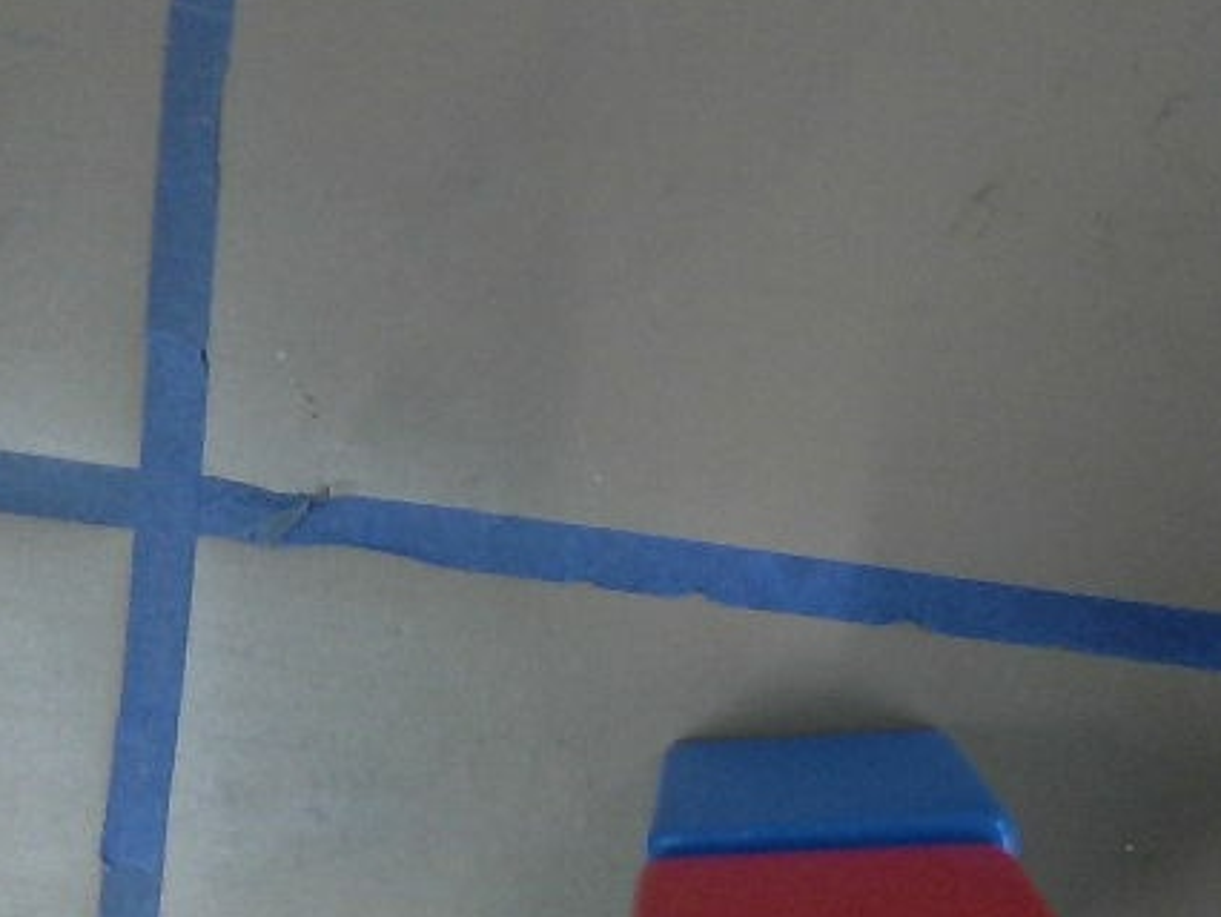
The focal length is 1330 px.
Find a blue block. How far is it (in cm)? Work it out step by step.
Location: (872, 789)
Opposite edges: (659, 797), (989, 791)
Size in the image = √((989 − 659)² + (797 − 791)²) = 330 px
True size ≈ 4.7 cm
Depth = focal length × true size / size in the image = 1330 × 4.7 / 330 = 18.9 cm
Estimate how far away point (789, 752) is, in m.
0.214
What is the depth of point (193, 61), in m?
0.206
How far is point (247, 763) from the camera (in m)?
0.222
